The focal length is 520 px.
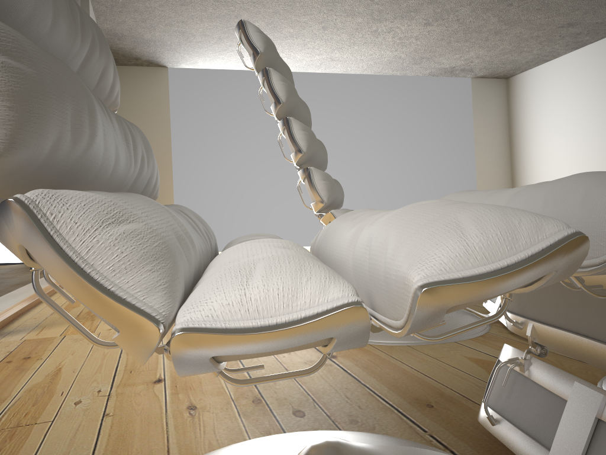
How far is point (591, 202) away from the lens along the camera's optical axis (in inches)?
16.5

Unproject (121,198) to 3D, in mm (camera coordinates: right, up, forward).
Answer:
(-133, 9, 384)

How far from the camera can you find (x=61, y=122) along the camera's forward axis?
37 centimetres

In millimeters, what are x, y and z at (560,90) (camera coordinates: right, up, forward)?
(3563, 1668, 7252)

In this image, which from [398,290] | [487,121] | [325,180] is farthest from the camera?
[487,121]

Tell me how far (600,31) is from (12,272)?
670 centimetres

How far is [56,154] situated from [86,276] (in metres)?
0.12

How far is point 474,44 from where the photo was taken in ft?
21.4

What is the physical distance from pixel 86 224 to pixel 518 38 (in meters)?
6.97

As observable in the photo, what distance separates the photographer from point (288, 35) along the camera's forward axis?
19.3 feet

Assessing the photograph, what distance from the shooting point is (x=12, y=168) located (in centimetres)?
33

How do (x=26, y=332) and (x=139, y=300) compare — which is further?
(x=26, y=332)

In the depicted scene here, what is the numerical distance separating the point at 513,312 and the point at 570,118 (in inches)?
284

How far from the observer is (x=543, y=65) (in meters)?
7.54

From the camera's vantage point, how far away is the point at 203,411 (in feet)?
3.37

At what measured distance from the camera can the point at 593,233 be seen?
41 cm

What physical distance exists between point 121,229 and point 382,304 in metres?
0.21

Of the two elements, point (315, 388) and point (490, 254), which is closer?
point (490, 254)

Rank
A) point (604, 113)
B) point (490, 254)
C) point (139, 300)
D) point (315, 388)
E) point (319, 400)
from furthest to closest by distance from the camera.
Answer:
point (604, 113)
point (315, 388)
point (319, 400)
point (490, 254)
point (139, 300)

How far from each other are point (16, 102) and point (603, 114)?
7494 mm

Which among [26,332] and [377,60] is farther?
[377,60]

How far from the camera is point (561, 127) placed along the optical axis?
726cm

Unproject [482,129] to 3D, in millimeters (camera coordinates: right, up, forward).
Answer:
(2794, 1279, 8160)
